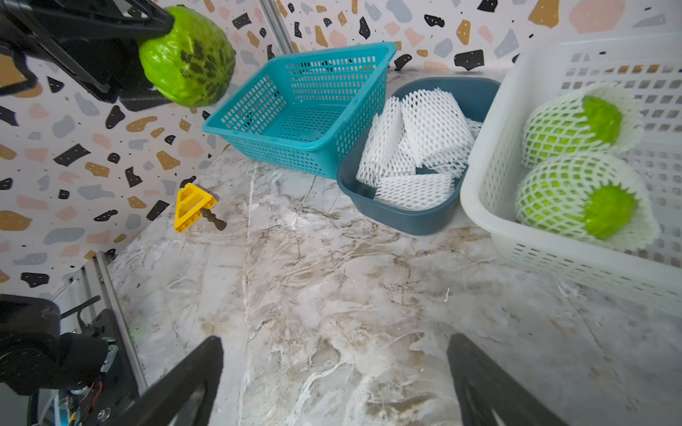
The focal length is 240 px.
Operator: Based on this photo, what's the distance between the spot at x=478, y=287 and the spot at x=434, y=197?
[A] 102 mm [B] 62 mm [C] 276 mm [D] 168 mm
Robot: A
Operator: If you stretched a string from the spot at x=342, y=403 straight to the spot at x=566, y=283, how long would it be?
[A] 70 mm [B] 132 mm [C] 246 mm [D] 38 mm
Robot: C
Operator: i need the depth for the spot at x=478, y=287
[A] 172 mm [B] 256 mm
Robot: B
